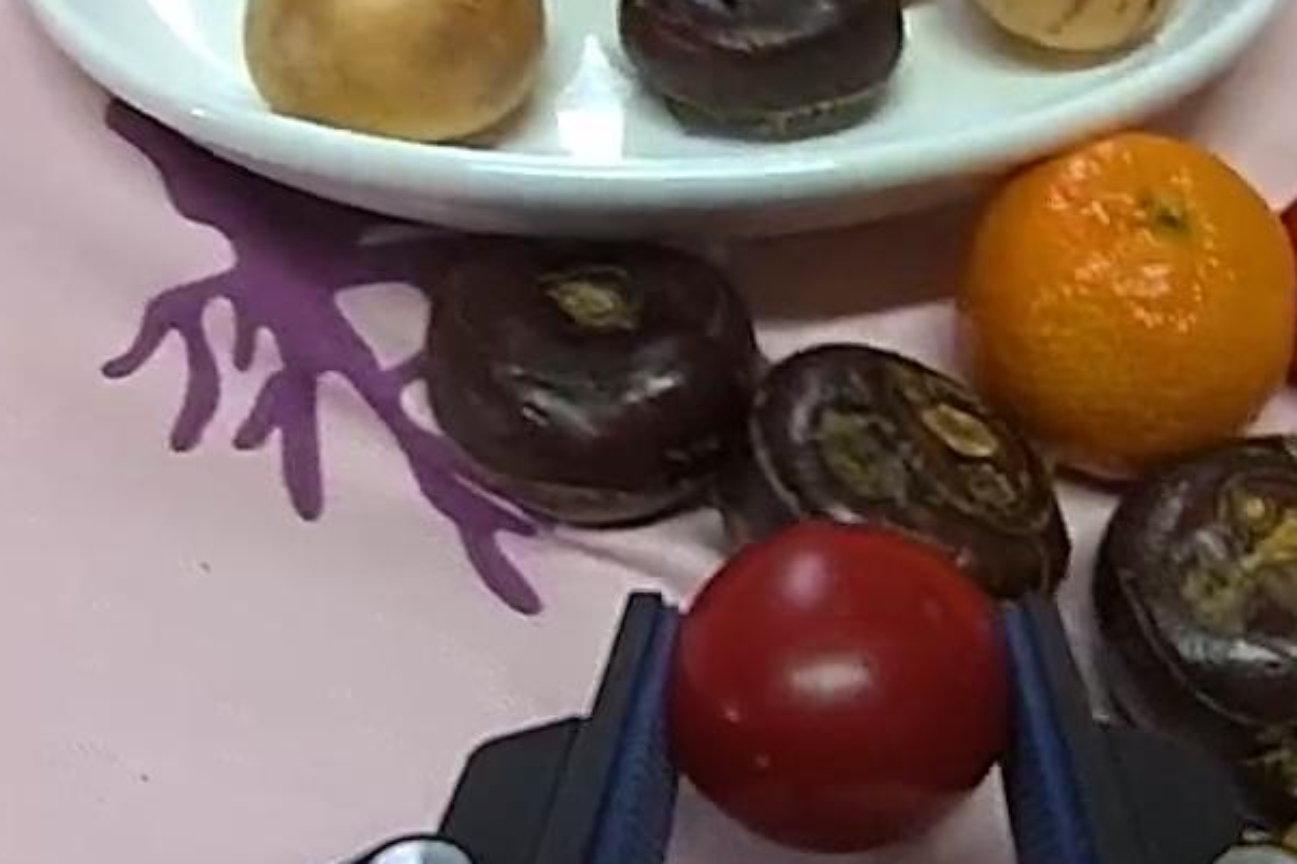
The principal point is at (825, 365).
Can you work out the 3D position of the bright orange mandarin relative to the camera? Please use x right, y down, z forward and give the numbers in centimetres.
(3.6, 0.1, 15.8)
